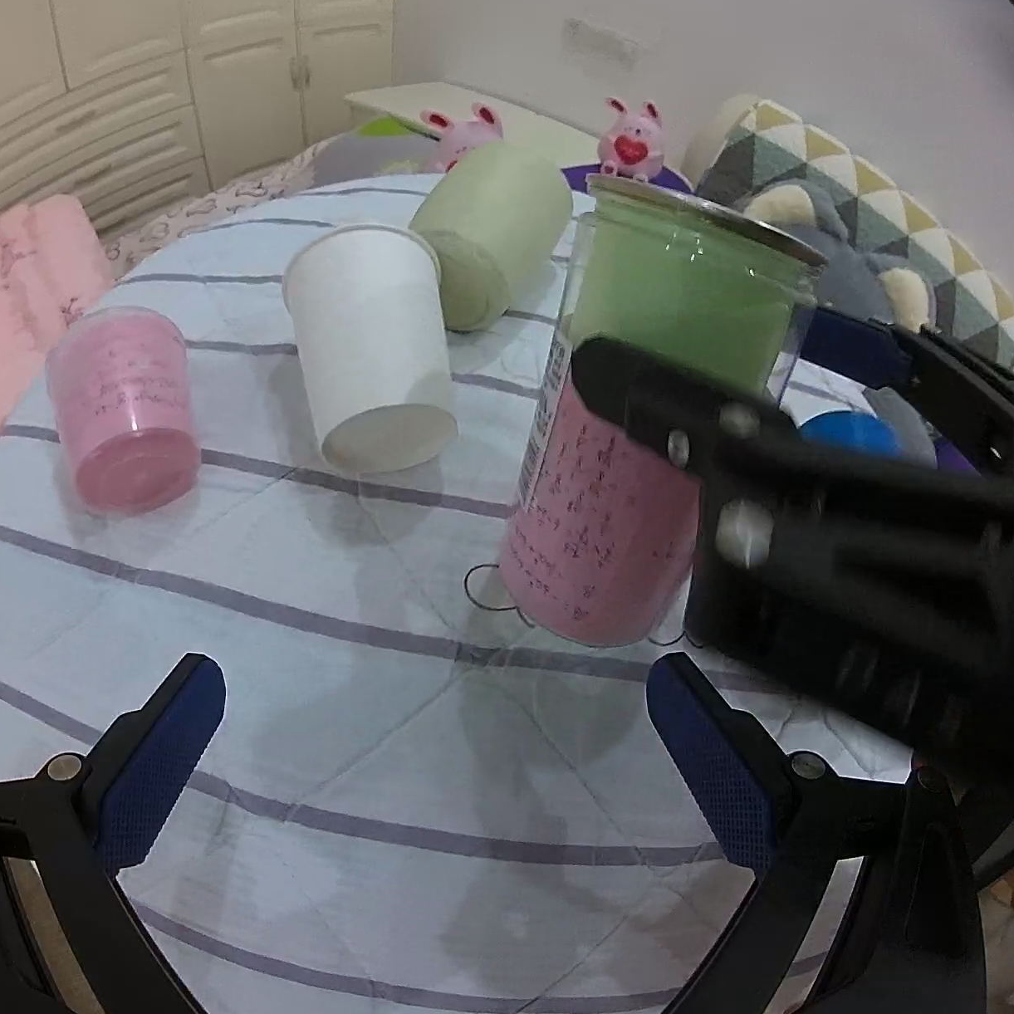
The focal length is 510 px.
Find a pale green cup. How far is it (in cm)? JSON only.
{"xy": [496, 217], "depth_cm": 21.8}
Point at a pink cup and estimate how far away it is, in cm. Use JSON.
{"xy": [118, 378], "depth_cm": 16.6}
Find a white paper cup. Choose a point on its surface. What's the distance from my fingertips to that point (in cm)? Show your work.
Where the fingertips would meet: at (431, 644), depth ≈ 13.1 cm
White paper cup: at (362, 288), depth ≈ 18.1 cm
Ahead = object depth - fingertip depth = 18.1 - 13.1 = 5.0 cm
Right of the fingertips ≈ -2.6 cm
Down from the fingertips ≈ -11.9 cm
Total distance = √(ahead² + right² + down²) = √(5.0² + (-2.6)² + (-11.9)²) = 13.2 cm
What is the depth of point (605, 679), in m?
0.169
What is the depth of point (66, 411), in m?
0.161
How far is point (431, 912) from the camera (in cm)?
12.6
